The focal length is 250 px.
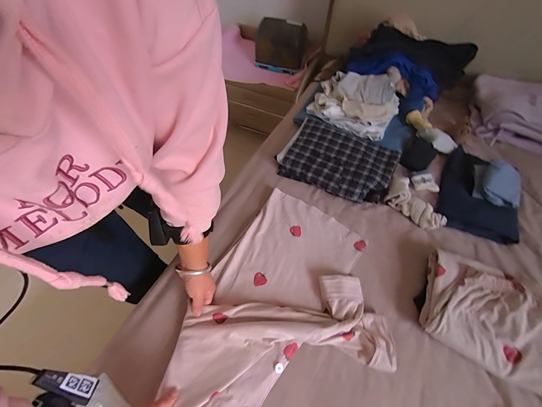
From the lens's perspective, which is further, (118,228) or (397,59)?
(397,59)

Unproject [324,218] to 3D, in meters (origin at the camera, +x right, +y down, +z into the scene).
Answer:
(0.137, 0.039, 0.630)

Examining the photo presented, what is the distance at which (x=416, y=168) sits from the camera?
28.86 inches

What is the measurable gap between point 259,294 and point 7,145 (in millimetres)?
472

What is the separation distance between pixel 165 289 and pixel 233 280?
151mm

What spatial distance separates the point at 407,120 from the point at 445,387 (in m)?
0.724

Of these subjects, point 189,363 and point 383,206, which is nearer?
point 189,363

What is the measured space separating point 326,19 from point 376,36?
13.60 inches

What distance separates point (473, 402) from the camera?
1.416ft

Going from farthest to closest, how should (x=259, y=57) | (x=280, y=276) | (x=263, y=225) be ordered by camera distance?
1. (x=259, y=57)
2. (x=263, y=225)
3. (x=280, y=276)

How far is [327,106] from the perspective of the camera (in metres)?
0.772

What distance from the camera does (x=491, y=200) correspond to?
629 millimetres

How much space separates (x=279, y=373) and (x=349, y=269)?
0.817 feet

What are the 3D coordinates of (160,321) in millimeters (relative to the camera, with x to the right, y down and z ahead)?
(-230, 247, 519)

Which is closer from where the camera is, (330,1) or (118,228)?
(118,228)

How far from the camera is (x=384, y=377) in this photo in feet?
1.476

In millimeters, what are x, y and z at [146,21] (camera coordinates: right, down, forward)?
(-84, -122, 167)

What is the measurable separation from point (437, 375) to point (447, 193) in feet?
1.454

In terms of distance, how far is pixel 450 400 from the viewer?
1.420 feet

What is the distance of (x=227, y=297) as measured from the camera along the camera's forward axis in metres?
0.526

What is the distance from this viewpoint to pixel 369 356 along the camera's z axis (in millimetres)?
461

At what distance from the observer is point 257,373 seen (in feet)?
1.476

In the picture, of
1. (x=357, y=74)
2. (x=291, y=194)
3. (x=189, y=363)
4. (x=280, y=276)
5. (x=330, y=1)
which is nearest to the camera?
(x=189, y=363)
